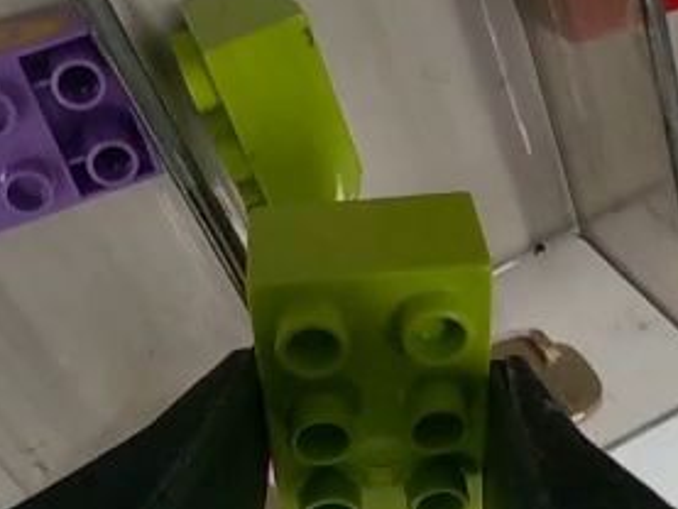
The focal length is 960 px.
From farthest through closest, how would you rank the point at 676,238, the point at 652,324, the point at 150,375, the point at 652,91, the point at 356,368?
the point at 150,375 > the point at 652,324 > the point at 676,238 > the point at 652,91 > the point at 356,368

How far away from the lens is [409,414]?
134 millimetres

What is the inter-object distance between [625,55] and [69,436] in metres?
0.154

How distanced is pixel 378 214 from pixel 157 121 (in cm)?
3.4

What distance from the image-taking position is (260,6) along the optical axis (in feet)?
0.571

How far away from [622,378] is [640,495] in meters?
0.118

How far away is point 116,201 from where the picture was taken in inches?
8.12

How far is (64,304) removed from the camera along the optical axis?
21.5 centimetres

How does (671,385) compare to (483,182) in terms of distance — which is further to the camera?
(483,182)

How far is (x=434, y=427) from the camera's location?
0.139 metres

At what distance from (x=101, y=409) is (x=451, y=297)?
0.131m

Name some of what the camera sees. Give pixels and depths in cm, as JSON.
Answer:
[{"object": "lime green brick", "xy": [370, 312], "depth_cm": 12.7}]

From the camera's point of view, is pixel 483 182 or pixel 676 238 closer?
pixel 676 238

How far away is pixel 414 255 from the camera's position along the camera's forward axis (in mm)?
127

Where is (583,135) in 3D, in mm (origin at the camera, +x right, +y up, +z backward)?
(55, 26, -211)

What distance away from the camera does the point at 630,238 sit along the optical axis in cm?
21.6

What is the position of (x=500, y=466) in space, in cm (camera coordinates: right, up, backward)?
(1.9, -2.4, -10.9)

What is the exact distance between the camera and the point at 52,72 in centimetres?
16.5
